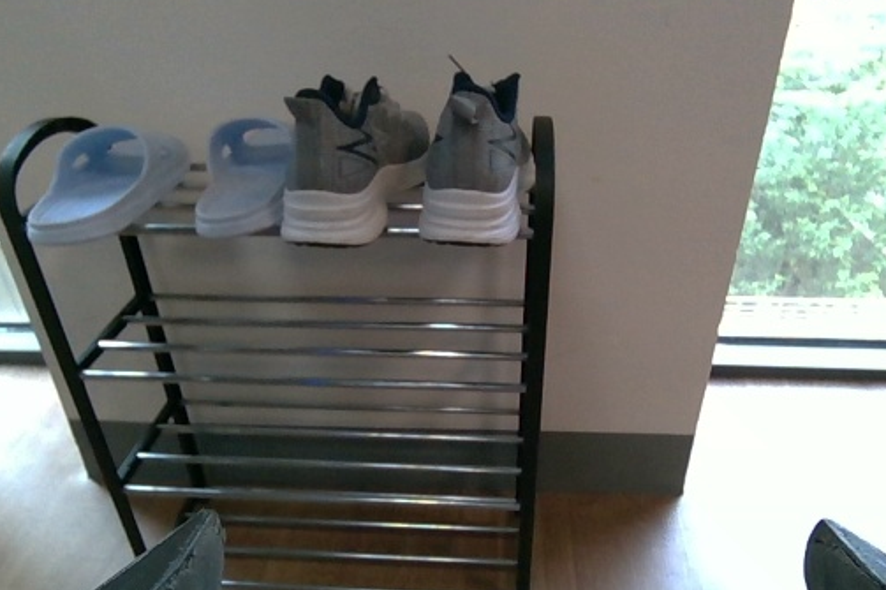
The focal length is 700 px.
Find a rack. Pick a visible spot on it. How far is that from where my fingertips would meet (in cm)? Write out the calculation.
Where the fingertips would meet: at (513, 537), depth ≈ 10.0 cm
Rack: at (413, 516), depth ≈ 103.5 cm
Forward = object depth - fingertip depth = 103.5 - 10.0 = 93.5 cm
Right of the fingertips ≈ -7.5 cm
Down from the fingertips ≈ 17.9 cm
Distance = √(forward² + right² + down²) = √(93.5² + (-7.5)² + 17.9²) = 95.5 cm
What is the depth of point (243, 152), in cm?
62.8
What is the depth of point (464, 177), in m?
0.58
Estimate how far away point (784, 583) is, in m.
0.95
